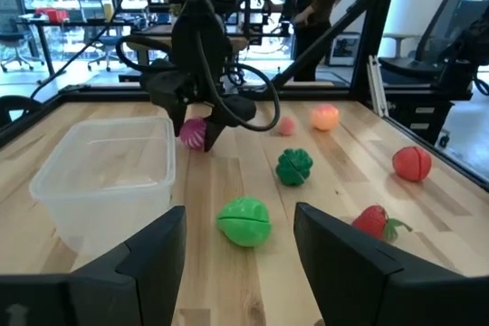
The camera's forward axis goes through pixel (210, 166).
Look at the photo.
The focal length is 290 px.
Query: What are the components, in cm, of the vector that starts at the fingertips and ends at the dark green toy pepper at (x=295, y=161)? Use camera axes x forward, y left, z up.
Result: 27.2, -9.9, 2.5
